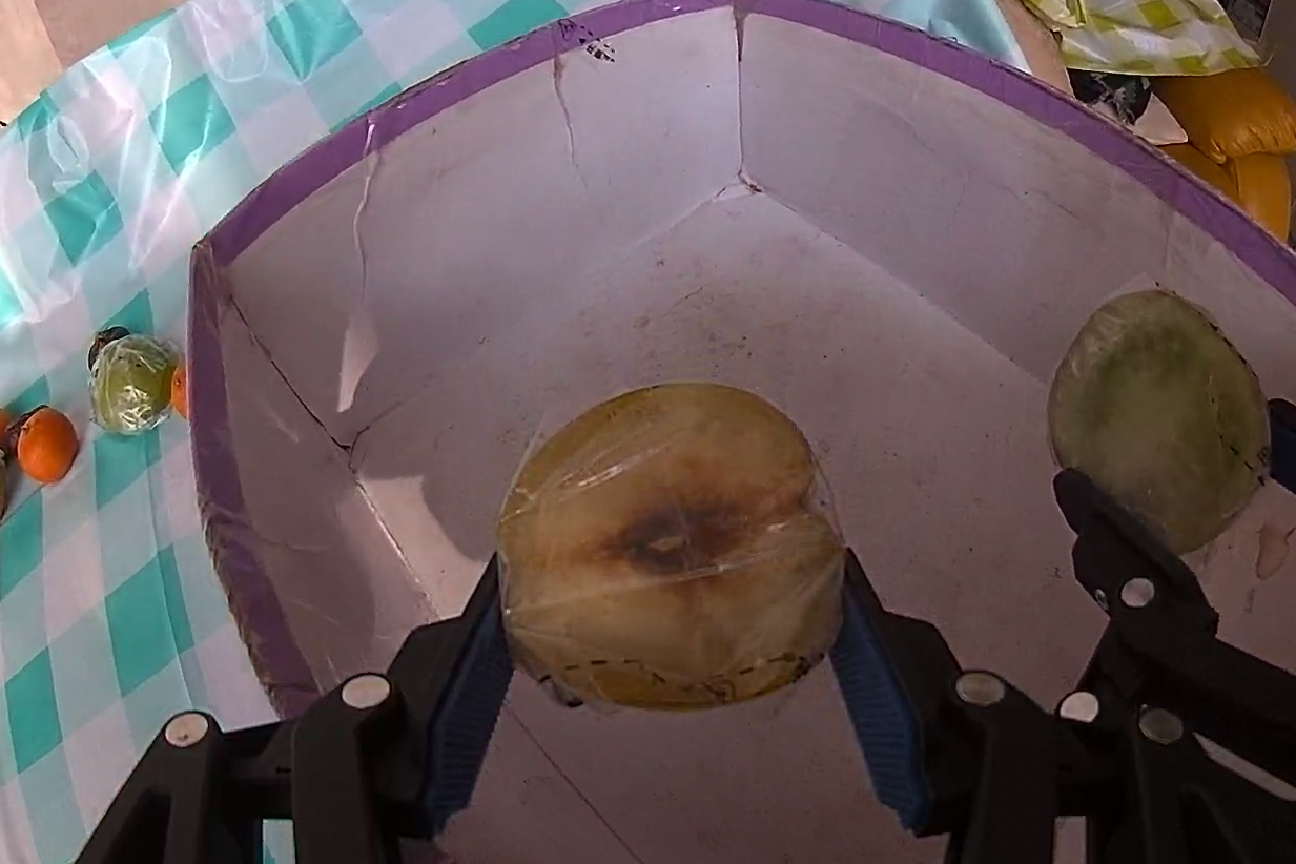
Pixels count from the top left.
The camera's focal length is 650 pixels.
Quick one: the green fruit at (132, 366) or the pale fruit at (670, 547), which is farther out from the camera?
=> The green fruit
